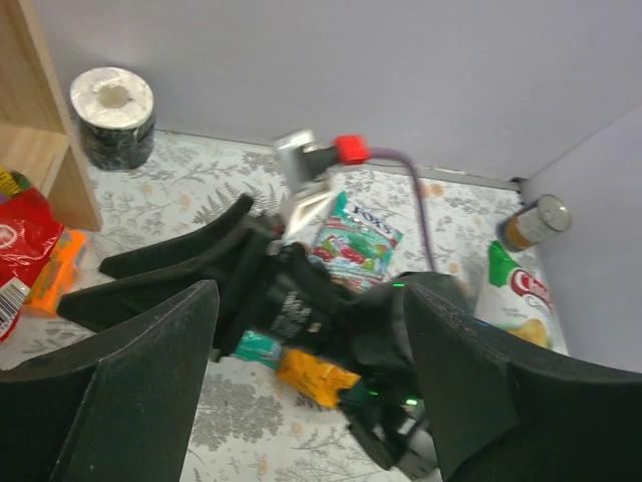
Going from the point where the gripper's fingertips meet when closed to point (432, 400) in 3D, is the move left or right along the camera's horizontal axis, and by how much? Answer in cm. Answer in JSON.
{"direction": "right", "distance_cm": 3.7}

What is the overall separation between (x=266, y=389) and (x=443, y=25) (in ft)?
1.753

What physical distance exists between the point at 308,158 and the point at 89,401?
7.61 inches

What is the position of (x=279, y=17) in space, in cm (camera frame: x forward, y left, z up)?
(48.1, 4.2, 27.9)

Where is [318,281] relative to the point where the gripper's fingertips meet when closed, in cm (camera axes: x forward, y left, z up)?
(11.0, -0.5, -0.6)

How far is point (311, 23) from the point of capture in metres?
0.491

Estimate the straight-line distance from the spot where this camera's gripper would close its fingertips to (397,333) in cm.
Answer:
7.6

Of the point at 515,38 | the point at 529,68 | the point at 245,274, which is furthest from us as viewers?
the point at 529,68

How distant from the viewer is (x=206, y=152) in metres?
0.641

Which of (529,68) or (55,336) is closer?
(55,336)

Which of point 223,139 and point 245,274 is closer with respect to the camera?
point 245,274

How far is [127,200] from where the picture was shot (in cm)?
56.8

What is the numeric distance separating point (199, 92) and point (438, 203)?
0.476 m

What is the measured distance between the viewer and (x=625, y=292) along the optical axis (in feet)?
2.229

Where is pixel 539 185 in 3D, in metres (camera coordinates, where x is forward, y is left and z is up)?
(0.861, -0.499, 0.131)

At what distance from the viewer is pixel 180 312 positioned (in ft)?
0.363

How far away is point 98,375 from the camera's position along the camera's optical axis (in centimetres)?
6.9

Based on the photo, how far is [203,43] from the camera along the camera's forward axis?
505 millimetres

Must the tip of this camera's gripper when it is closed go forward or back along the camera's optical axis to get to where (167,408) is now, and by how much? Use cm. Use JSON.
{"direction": "back", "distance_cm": 4.8}

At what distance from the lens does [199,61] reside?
1.740 ft

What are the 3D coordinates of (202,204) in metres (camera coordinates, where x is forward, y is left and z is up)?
(0.603, 0.170, 0.062)

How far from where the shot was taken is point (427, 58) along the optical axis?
1.818ft

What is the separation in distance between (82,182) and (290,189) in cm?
29.8

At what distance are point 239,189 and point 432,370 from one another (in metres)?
0.556

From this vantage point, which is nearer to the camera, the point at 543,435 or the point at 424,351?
the point at 543,435

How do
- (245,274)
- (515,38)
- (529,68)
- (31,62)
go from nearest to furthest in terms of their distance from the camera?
(245,274) → (31,62) → (515,38) → (529,68)

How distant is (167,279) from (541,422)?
7.60 inches
